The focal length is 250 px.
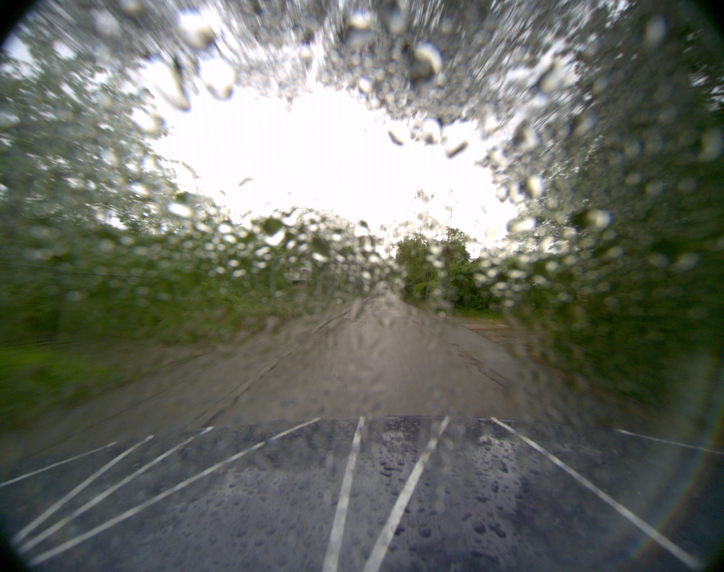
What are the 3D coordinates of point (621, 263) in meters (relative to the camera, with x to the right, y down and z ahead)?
(4.16, -0.41, 4.10)

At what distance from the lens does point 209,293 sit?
826cm

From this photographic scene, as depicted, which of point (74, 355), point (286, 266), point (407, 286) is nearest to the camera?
point (74, 355)

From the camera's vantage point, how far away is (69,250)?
7.98 metres

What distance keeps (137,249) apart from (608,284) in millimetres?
15927

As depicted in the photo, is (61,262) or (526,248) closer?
(61,262)

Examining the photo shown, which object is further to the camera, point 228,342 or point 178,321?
point 228,342

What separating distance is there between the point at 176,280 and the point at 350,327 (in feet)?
20.0

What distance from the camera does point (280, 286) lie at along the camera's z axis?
12940 millimetres

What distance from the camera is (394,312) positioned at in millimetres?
17410

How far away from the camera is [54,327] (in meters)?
4.56

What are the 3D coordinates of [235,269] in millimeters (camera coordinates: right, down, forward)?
(-5783, -849, 11486)

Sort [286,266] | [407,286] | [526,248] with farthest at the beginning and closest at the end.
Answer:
1. [407,286]
2. [526,248]
3. [286,266]

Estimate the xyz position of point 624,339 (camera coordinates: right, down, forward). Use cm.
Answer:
(337, 66, 329)

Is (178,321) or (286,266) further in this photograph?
(286,266)

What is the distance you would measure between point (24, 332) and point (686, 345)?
10.5 meters

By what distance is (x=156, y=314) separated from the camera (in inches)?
260

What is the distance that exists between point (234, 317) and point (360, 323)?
5376mm

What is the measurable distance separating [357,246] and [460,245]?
15450mm

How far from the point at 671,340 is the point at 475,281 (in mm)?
11614

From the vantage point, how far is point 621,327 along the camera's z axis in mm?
3636

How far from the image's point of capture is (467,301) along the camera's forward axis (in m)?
13.7

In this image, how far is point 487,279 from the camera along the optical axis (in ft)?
46.7
